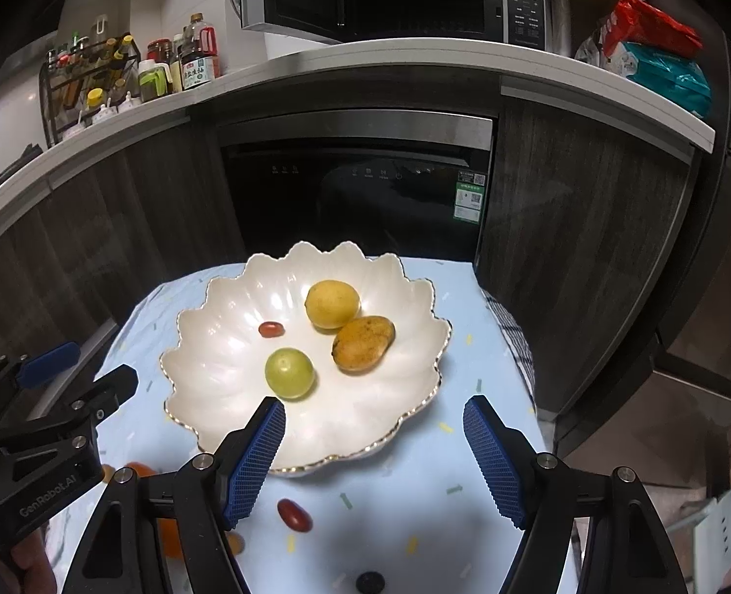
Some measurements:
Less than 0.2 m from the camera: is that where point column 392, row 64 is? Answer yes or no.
No.
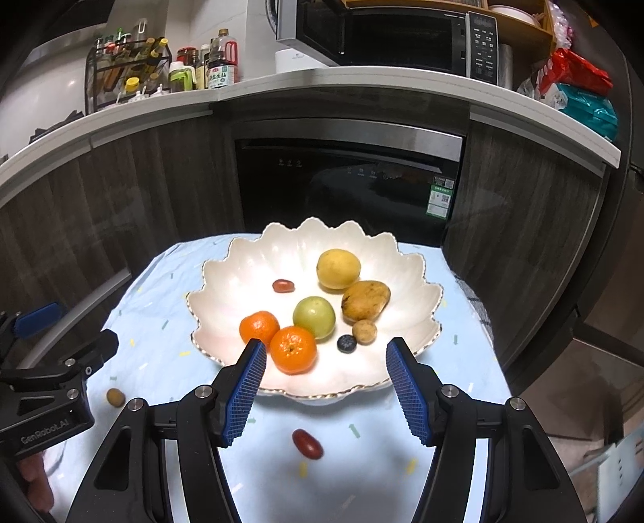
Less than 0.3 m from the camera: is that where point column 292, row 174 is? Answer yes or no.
No.
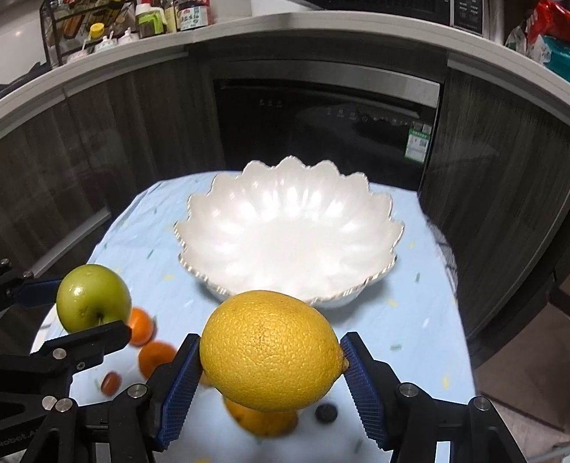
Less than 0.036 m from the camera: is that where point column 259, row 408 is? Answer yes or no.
No.
